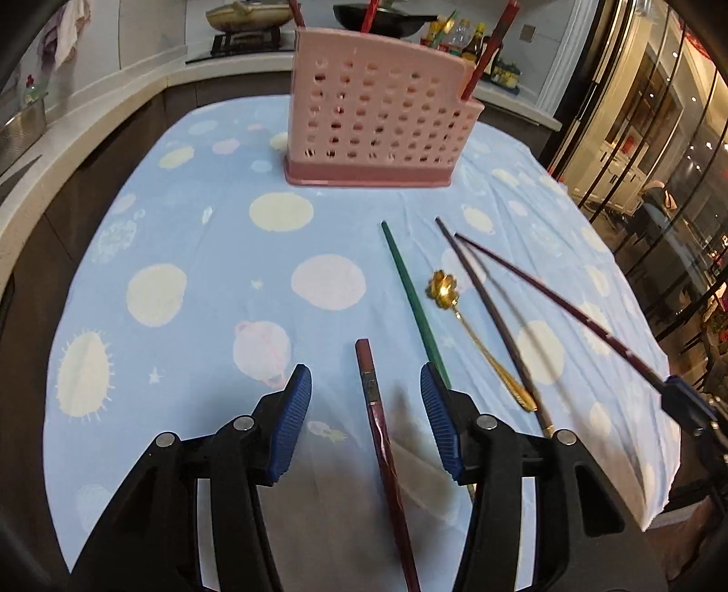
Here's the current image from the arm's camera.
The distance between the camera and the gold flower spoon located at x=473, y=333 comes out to 0.18 meters.
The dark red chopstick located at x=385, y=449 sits 0.13 meters from the camera.
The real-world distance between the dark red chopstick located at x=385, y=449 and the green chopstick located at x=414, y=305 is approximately 0.09 meters.
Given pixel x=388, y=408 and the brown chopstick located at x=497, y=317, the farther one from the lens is the brown chopstick located at x=497, y=317.
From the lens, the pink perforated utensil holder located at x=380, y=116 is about 0.20 meters away.
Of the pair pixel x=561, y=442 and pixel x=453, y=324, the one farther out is pixel x=453, y=324.
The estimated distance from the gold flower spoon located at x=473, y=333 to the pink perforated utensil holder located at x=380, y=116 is 0.19 meters.
